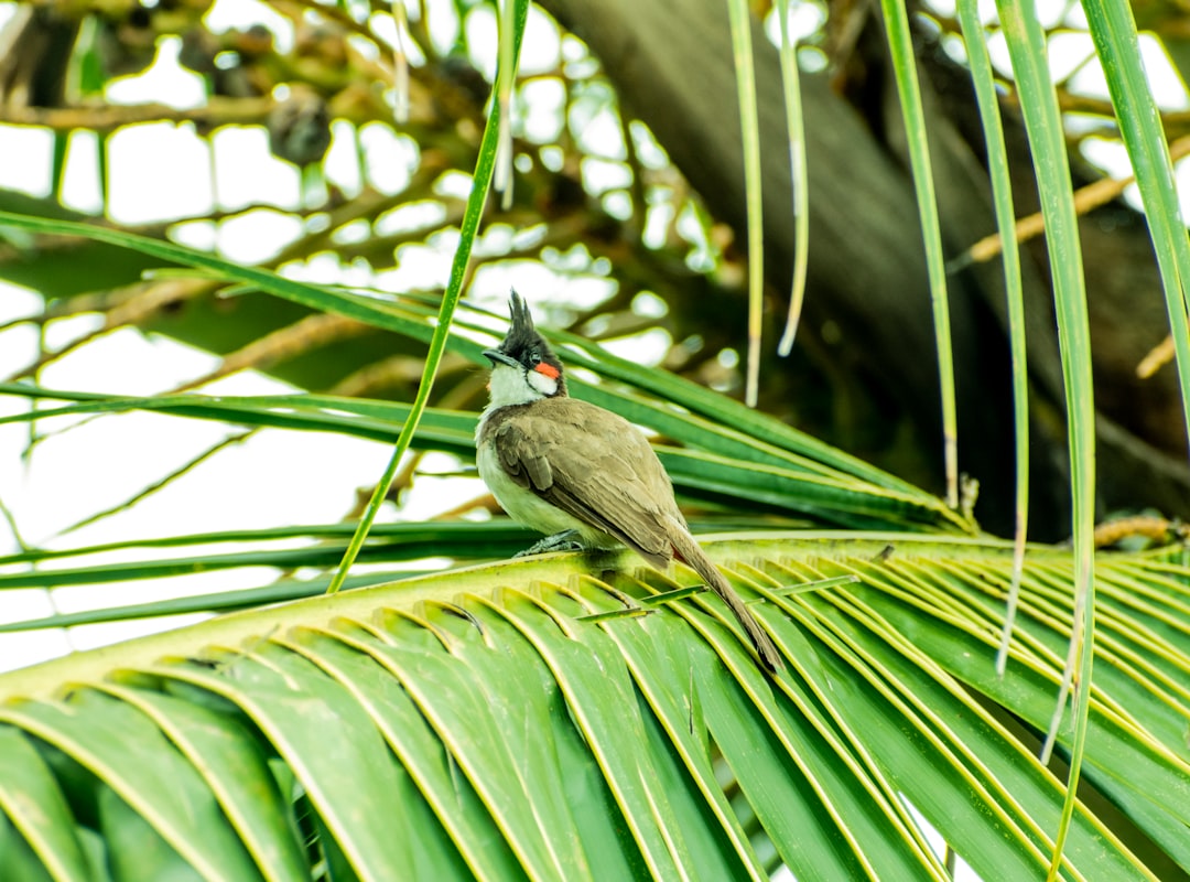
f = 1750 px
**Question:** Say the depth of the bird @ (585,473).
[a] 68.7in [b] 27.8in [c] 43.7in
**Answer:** [b] 27.8in

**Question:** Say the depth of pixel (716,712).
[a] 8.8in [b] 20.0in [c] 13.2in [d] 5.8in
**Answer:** [b] 20.0in

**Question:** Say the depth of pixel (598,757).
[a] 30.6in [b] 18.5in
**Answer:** [b] 18.5in

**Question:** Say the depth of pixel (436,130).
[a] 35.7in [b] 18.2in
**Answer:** [a] 35.7in

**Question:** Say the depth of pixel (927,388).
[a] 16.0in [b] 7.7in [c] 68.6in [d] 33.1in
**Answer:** [d] 33.1in

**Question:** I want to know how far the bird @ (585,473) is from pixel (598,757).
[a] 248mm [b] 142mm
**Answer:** [a] 248mm

